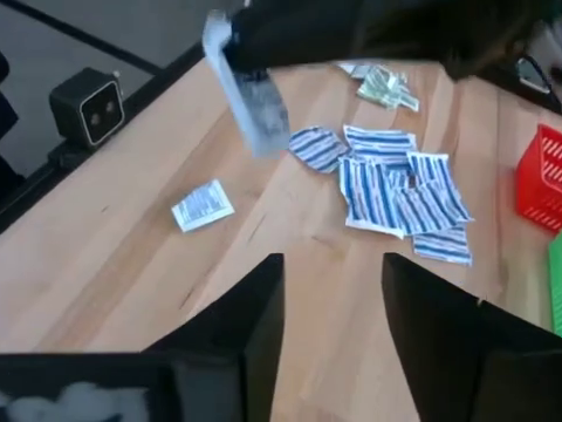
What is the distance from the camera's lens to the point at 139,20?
6.241 feet

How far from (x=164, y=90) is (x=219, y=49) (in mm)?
318

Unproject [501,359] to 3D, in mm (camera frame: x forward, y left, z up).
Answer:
(55, -33, -22)

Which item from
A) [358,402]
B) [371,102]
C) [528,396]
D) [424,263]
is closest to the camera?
[528,396]

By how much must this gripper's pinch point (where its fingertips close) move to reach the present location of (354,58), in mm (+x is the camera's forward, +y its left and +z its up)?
(9, -5, 66)

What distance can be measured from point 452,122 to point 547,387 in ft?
1.632

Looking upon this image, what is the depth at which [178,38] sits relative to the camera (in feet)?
6.188

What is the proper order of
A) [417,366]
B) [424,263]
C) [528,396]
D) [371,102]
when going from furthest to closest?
1. [371,102]
2. [424,263]
3. [417,366]
4. [528,396]

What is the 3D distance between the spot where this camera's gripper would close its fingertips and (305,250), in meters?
0.211

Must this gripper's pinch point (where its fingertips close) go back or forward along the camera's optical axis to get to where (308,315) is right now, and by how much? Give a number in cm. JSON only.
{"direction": "forward", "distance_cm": 17.7}

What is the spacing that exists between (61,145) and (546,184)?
1.485 feet

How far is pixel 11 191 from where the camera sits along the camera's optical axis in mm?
291

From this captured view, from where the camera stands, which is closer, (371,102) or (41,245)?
(41,245)

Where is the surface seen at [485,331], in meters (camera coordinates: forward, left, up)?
(0.063, -0.035, -0.021)

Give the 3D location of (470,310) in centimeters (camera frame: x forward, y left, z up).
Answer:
(7.1, -3.6, -1.9)

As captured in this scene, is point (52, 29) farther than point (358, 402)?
Yes

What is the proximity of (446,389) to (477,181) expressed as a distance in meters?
0.408

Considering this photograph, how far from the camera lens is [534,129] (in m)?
0.521

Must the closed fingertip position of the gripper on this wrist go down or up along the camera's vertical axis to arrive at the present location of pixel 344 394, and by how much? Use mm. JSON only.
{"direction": "down", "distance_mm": 107}

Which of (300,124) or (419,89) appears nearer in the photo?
(300,124)

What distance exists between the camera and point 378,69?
49.5 centimetres

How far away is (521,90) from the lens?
0.566m

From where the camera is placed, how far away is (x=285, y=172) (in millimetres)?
364

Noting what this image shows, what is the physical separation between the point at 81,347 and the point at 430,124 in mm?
431

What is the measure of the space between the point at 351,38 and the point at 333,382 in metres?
0.227

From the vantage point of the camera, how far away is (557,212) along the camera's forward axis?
0.380 meters

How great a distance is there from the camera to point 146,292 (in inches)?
10.64
